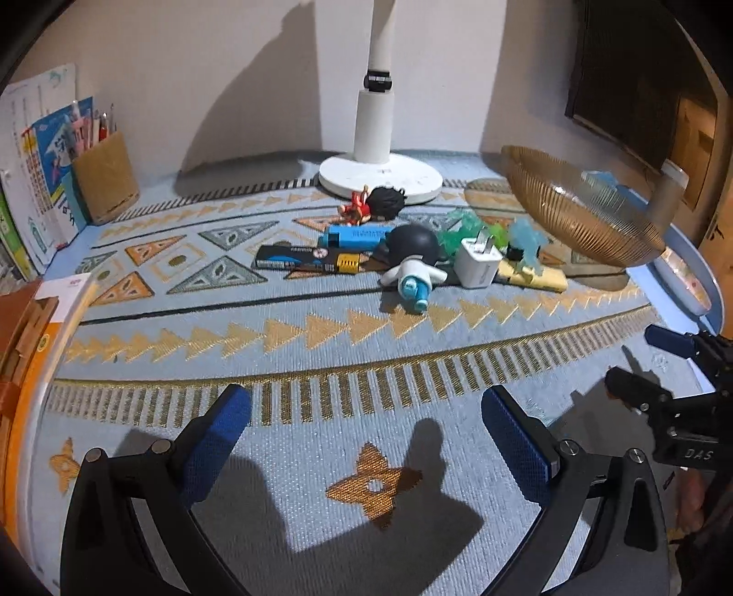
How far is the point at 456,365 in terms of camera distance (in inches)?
6.28

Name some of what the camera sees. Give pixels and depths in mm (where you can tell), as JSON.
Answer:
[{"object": "pen holder", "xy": [106, 177]}, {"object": "orange box", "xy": [23, 349]}, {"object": "blue box", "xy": [355, 235], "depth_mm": 226}, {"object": "black-headed figurine", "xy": [412, 266], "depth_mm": 183}, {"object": "white charger", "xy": [478, 264], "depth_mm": 188}, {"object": "amber ribbed glass bowl", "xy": [582, 216]}]

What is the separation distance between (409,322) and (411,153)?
347 millimetres

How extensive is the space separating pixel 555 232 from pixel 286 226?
0.284 meters

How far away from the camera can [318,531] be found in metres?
0.094

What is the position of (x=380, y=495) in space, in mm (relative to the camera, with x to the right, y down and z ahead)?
(8, 87, 108)

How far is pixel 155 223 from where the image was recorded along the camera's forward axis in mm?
260

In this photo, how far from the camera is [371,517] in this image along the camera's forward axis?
10.0 cm

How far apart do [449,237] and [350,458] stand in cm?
17.6

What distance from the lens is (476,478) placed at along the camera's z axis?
11.3 cm

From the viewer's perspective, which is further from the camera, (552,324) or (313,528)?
(552,324)

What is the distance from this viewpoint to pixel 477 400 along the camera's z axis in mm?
144

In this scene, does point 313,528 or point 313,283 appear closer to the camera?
point 313,528

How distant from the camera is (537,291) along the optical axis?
0.699ft

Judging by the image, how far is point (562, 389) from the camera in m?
0.147

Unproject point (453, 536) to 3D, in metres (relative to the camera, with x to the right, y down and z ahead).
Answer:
(0.042, 0.106, 0.092)

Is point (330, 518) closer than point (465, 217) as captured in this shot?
Yes

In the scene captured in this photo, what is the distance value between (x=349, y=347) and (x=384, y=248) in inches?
3.13
